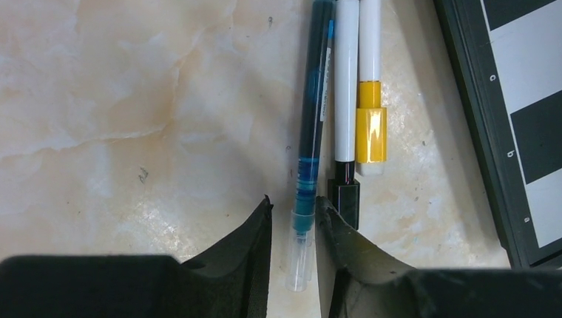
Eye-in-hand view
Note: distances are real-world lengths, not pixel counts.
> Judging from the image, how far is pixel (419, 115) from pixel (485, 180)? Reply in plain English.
A straight line from pixel (419, 115) to pixel (485, 180) would be 4 centimeters long.
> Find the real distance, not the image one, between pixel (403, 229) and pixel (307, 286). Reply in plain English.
A straight line from pixel (403, 229) to pixel (307, 286) would be 6 centimeters long.
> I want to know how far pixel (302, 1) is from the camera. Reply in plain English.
Measured from the camera, pixel (302, 1) is 13 centimeters away.
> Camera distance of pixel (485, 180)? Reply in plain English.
The estimated depth of pixel (485, 180) from the camera is 15 centimeters.
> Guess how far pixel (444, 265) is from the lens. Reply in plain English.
Pixel (444, 265) sits 17 centimeters from the camera.
